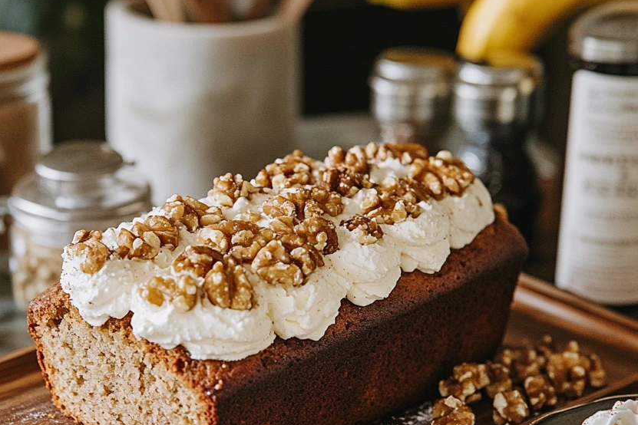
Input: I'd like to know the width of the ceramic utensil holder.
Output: 104 millimetres
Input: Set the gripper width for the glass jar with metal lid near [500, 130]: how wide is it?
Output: 44 millimetres
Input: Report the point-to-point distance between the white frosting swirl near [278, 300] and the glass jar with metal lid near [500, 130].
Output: 244 millimetres
